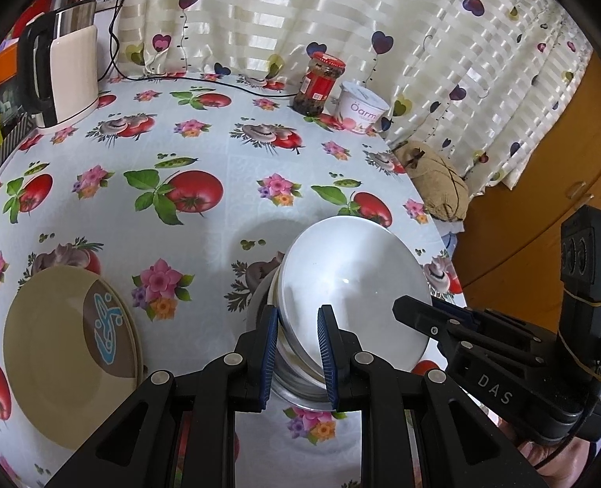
1. Which one is deeper in the image, the white bowl at (356, 285) or the red-lidded jar at (318, 84)? Tell me briefly.
Farther: the red-lidded jar
2. Please tell me the depth of the surface at (124, 316) as seen from the camera. Roughly is fine. Answer in a sentence.
The camera is 132 millimetres from the surface at (124, 316).
3. Which is the more faraway one, the metal bowl at (296, 392) or the surface at (352, 380)? Tell me briefly.
The metal bowl at (296, 392).
4. What's the as-the-crow-flies distance from the yogurt tub at (361, 109) to the red-lidded jar at (318, 84)? Roughly is fine. Answer in a sentence.
I'd say 101 millimetres.
5. Distance of the desk at (218, 153) from the lens? Roughly is fine. Tell me briefly.
Around 296 millimetres.
